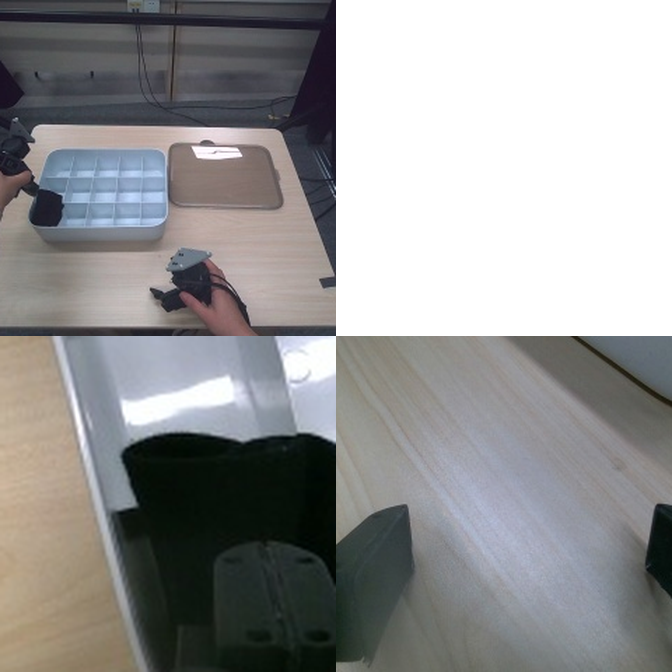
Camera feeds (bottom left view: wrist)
Q1. Work out whether the surface at <129, 578> or the surface at <112, 653> is the more distant one.
a: the surface at <112, 653> b: the surface at <129, 578>
A1. a: the surface at <112, 653>

Q2. Where along the depth axis is the surface at <326, 370>, counting from the camera?
a: 11cm b: 24cm c: 6cm
A2. b: 24cm

Q3. What's the length of the vector from the surface at <112, 653> to the surface at <287, 384>?
a: 12cm b: 8cm c: 5cm
A3. a: 12cm

Q4. Which is closer to the camera if you compare the surface at <226, 384> and the surface at <109, 459>?
a: the surface at <226, 384> b: the surface at <109, 459>
A4. b: the surface at <109, 459>

